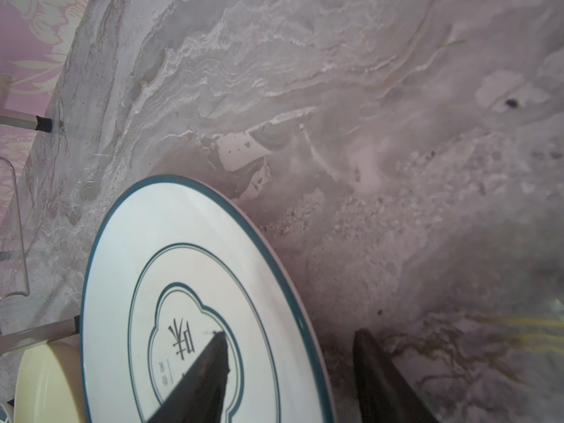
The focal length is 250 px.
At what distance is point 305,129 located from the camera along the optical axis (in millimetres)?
112

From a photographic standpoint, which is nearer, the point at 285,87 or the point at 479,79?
the point at 479,79

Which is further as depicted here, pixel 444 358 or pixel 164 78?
pixel 164 78

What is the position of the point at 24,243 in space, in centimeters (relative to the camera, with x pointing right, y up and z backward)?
(-36.6, -4.3, -36.7)

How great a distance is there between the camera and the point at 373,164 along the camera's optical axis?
0.313 feet

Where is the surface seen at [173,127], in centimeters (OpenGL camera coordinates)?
(-7.3, 5.3, -16.8)

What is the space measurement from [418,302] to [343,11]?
113 millimetres

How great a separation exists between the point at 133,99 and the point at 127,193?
0.091 metres

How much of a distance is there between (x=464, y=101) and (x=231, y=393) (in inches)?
6.19

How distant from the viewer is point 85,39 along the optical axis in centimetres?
25.1

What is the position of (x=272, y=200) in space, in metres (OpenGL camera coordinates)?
(-0.004, 0.005, -0.123)

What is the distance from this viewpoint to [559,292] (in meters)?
0.068

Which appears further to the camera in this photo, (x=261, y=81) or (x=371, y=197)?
(x=261, y=81)

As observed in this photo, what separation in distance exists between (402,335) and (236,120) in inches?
4.80

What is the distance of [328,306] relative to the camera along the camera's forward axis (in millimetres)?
106

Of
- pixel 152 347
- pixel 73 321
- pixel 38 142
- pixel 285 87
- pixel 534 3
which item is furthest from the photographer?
pixel 38 142

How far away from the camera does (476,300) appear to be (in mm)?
78

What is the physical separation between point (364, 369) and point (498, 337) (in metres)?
0.042

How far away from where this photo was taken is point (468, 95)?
0.258 ft

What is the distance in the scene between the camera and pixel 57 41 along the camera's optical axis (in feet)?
0.957

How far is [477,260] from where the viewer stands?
0.255 ft

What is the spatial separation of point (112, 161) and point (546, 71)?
0.269m

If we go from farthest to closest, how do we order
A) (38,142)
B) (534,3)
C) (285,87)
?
(38,142), (285,87), (534,3)
